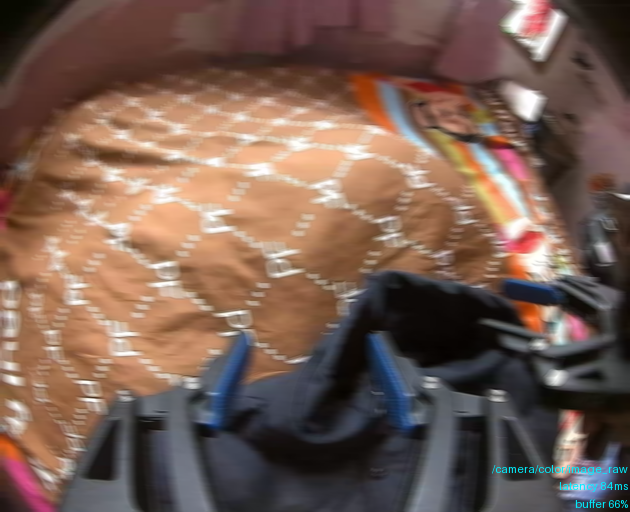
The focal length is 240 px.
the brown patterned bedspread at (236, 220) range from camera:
7.5 inches
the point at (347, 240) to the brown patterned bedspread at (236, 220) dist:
3.7 inches
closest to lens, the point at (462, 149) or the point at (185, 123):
the point at (185, 123)
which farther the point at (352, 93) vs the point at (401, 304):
the point at (352, 93)
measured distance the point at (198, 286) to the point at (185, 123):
11.0 inches
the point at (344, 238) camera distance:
7.7 inches
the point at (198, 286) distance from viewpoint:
6.9 inches
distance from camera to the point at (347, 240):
7.7 inches
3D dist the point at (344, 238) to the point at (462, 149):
21.8 inches
